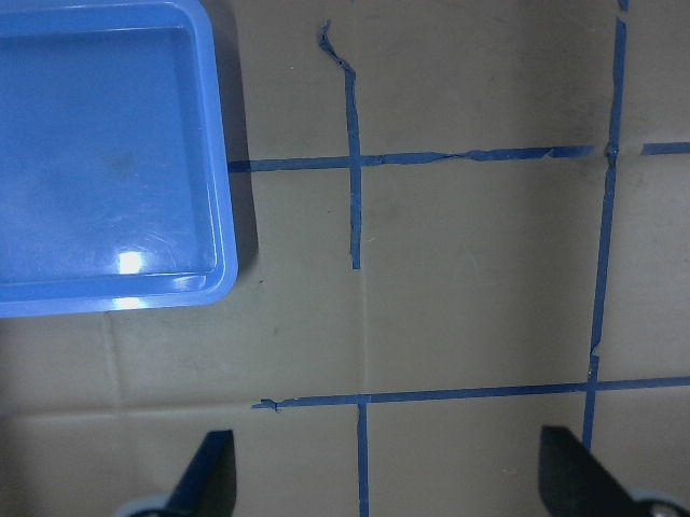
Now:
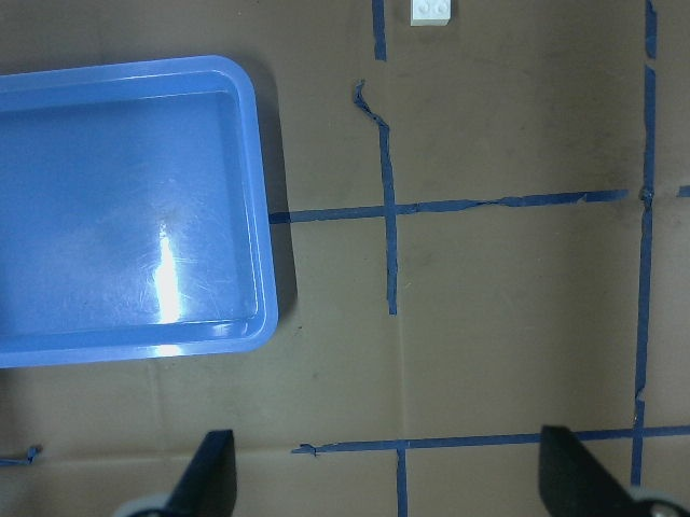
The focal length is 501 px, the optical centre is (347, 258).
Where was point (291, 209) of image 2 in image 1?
[252, 158]
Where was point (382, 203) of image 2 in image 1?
[347, 153]
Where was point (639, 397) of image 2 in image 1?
[594, 353]
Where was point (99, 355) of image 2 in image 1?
[48, 308]
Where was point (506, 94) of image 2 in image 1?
[476, 42]
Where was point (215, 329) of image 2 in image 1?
[171, 282]
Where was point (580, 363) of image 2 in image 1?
[539, 319]
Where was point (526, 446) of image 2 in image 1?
[484, 400]
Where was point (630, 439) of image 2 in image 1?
[583, 393]
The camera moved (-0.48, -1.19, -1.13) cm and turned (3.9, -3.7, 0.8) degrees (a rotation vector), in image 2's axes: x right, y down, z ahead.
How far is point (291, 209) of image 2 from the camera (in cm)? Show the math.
Same point in image 1: (252, 158)
Lens distortion: small
With the camera's turn undone = (252, 158) rotated by (-3.9, 3.7, -0.8) degrees = (285, 195)
Disparity in y = 195 - 209 = -14 px
Pixels from centre = 195 - 258 = -63 px
Depth = (focal length × move down - pixels from centre × move ahead) / disparity = (501 × (-1.19) - (-63) × (-1.13)) / (-14) = (-596.19 - 71.19) / (-14) = -667.38 / (-14) = 47.7 cm
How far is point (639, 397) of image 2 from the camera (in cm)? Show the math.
Same point in image 1: (594, 353)
Lens distortion: small
With the camera's turn undone = (594, 353) rotated by (-3.9, 3.7, -0.8) degrees = (642, 389)
Disparity in y = 389 - 397 = -8 px, too small to triangulate
Depth ≈ 49.7 cm
